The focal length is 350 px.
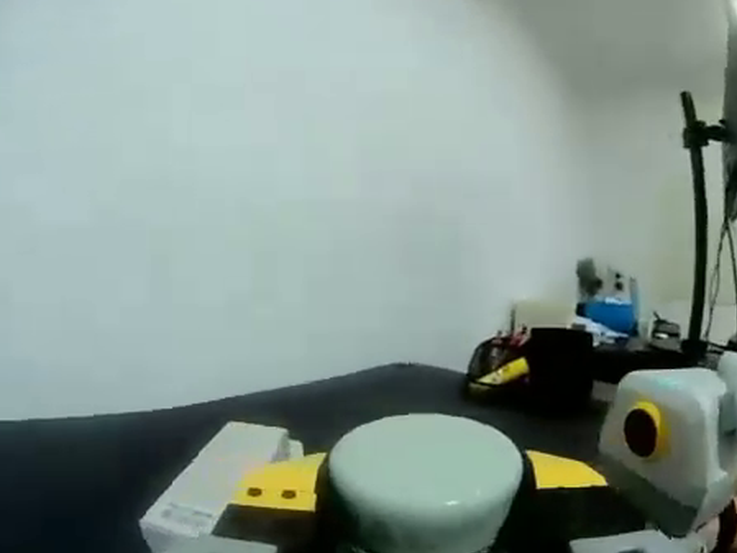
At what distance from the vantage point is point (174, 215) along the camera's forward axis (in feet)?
1.687

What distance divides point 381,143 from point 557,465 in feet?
2.717

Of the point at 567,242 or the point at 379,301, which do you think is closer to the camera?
the point at 379,301

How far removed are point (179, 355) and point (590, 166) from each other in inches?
96.75

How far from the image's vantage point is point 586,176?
1945mm

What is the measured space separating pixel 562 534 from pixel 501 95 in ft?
4.877

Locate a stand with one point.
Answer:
(698, 222)

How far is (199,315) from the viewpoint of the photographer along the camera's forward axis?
1.798ft

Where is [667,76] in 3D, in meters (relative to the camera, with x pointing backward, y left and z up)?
(-1.387, -1.924, 1.450)

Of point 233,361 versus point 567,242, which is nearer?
point 233,361

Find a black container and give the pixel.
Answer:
[557, 366]

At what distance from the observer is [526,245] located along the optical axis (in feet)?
4.337

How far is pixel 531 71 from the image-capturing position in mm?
1417

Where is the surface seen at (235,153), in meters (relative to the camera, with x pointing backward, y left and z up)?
(-0.580, 0.249, 0.227)

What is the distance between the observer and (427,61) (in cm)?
92.1

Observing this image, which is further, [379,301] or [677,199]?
[677,199]

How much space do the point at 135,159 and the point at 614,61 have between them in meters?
2.713

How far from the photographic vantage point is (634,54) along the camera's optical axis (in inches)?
58.00

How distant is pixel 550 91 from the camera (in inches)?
62.11

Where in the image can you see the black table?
(32,484)

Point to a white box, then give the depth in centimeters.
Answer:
[212, 484], 20.9 centimeters
